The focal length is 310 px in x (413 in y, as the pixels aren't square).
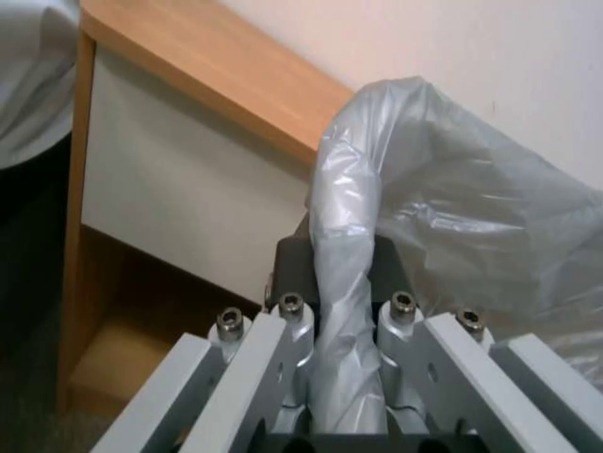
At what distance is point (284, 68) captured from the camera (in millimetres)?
384

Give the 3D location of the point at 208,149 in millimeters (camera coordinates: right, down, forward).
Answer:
(-79, -49, 258)

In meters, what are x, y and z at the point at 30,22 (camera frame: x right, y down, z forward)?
(-0.235, -0.133, 0.264)

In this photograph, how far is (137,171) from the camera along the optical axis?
27.3cm

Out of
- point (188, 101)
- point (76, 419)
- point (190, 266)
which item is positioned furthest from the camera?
point (76, 419)

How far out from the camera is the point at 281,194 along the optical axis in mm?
273

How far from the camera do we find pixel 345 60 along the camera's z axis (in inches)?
21.63

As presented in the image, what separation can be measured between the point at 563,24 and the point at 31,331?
977 millimetres

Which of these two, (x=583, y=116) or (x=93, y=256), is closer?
(x=93, y=256)

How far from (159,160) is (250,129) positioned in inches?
3.75

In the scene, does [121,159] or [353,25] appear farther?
[353,25]

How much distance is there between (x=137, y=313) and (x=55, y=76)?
1.111 ft

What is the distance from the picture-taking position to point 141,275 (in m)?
0.591

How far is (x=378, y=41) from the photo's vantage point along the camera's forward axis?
0.537 m

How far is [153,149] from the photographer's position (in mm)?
263

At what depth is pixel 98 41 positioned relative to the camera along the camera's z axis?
21.8 cm

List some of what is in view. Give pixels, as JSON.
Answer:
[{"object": "film", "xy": [345, 251]}]

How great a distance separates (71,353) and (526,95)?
0.813 meters
